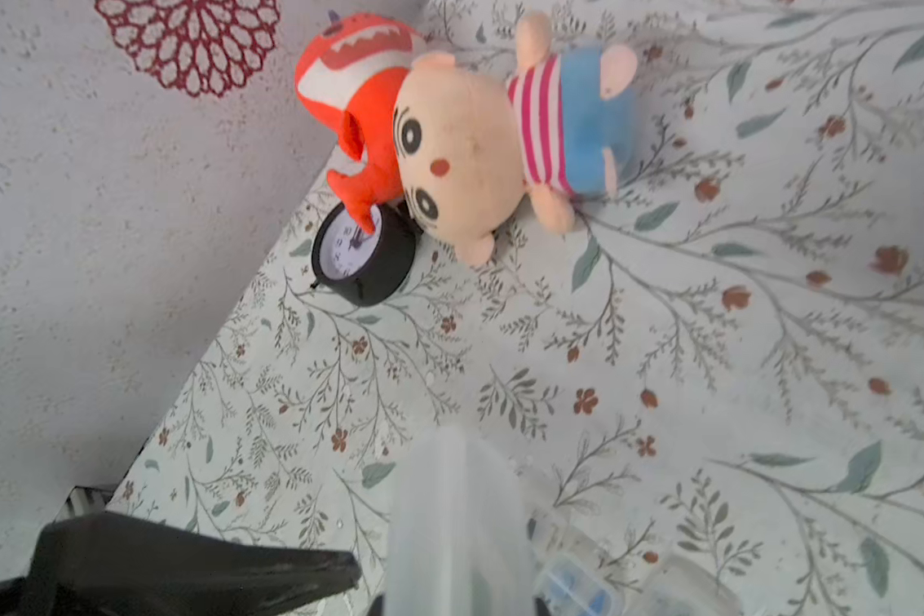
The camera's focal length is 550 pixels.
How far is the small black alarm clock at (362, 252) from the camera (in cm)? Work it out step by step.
True span ~ 7.9 cm
Opposite edges: (341, 295), (386, 206)
Span in pixels = sqrt((386 - 341)**2 + (295 - 206)**2) = 100 px
Distance from the camera = focal length * true span / span in pixels = 550 * 7.9 / 100 = 43.5 cm
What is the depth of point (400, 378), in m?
0.438
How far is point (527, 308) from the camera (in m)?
0.398
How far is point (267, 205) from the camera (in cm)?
65.9
